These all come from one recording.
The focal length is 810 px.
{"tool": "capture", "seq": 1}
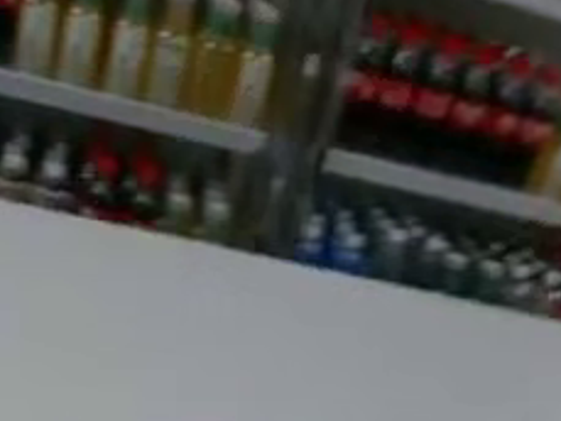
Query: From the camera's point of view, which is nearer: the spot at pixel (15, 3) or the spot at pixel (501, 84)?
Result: That's the spot at pixel (15, 3).
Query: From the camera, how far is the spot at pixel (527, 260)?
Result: I'd say 1.69 m.
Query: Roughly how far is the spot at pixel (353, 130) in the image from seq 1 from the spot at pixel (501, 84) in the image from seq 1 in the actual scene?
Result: approx 0.28 m
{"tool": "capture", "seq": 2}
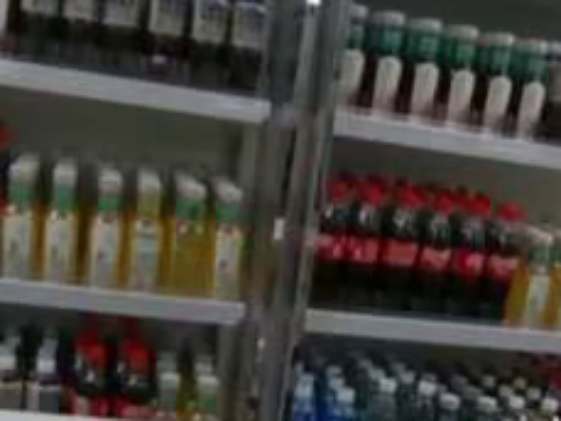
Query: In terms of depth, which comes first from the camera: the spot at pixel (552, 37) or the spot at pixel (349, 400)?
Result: It's the spot at pixel (349, 400).
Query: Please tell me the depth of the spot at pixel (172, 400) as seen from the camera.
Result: The depth is 1.41 m.
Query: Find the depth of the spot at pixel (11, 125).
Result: Around 1.62 m.
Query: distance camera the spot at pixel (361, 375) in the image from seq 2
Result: About 1.60 m from the camera.
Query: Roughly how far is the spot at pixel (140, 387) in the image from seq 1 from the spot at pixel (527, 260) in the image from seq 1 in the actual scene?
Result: Best guess: 1.41 m.
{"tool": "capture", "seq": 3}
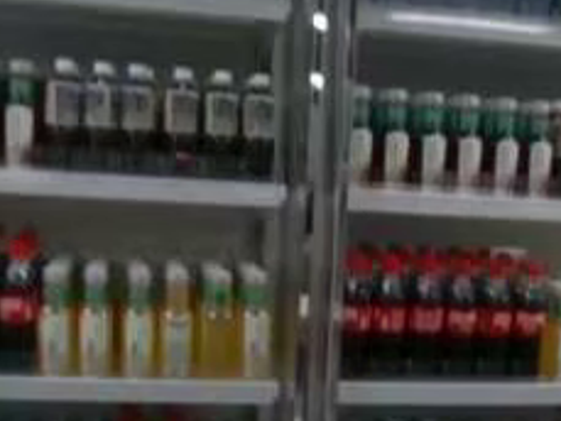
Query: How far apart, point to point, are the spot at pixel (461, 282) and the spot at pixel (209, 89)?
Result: About 0.60 m.
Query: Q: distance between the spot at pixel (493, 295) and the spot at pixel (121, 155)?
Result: It's about 0.75 m.
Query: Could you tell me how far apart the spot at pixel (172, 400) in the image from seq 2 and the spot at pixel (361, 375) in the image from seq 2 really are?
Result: About 0.40 m apart.
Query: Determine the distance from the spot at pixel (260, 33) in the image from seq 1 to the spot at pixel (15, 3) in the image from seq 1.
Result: roughly 0.39 m
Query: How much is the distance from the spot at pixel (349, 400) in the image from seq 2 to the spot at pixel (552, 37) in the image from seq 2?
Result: Just about 0.96 m.
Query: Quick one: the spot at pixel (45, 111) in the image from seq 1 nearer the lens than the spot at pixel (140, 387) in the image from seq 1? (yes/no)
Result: no
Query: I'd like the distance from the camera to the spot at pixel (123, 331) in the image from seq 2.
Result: Roughly 1.55 m from the viewpoint.
